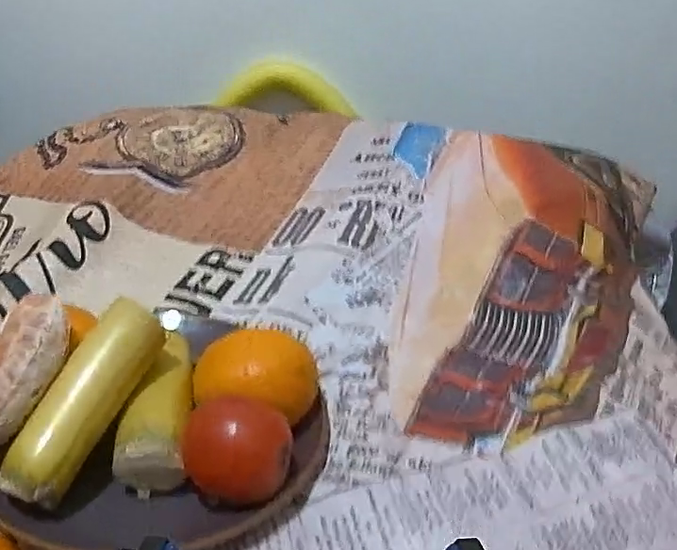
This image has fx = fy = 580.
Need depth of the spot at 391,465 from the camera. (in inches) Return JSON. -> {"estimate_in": 10.8}
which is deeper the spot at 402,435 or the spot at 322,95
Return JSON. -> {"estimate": "spot at 322,95"}
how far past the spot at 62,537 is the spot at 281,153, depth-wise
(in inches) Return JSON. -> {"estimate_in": 14.8}
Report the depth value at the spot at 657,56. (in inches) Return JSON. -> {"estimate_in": 44.6}
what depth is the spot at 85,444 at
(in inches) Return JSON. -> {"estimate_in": 9.3}
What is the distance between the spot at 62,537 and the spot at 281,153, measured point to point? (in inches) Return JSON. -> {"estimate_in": 17.5}
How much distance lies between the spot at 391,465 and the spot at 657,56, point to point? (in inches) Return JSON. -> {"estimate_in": 50.1}
